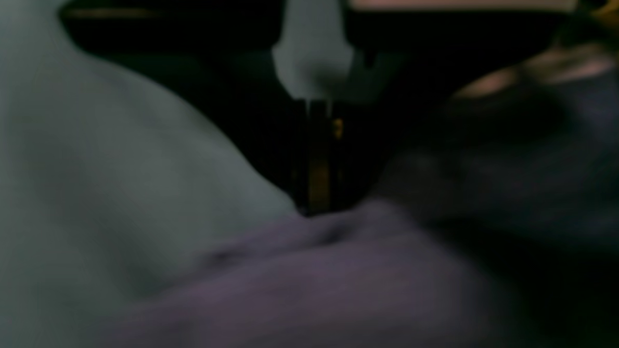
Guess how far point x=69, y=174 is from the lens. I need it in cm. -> 9.3
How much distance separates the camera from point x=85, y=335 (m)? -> 0.092
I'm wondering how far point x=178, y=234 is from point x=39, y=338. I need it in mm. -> 54
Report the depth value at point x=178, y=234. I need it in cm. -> 10.0
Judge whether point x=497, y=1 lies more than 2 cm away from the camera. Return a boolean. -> true
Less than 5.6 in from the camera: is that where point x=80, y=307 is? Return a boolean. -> true
